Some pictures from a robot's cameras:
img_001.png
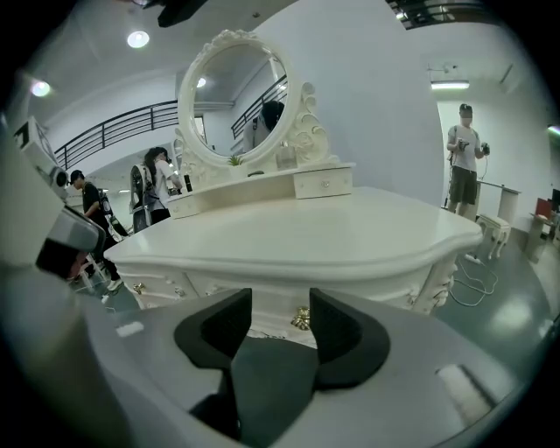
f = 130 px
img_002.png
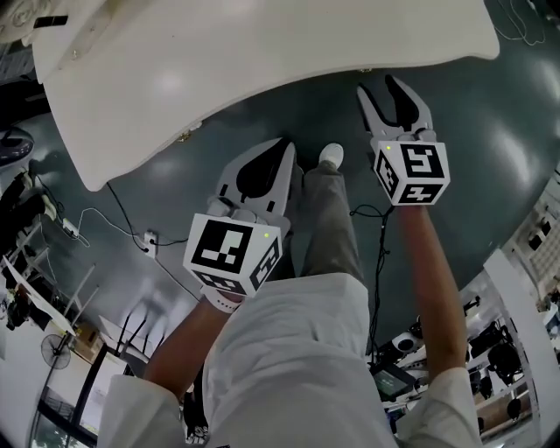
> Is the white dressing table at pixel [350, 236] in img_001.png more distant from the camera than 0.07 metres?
Yes
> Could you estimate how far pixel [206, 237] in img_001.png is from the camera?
0.222 metres
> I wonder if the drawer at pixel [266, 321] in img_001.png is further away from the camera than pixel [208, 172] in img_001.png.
No
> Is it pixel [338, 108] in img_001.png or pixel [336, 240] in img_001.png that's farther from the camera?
Pixel [338, 108] in img_001.png
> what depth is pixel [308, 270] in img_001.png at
0.113 metres
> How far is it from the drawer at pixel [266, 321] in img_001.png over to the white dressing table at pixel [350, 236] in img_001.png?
0.185 metres
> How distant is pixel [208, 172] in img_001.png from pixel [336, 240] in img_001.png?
0.579 metres
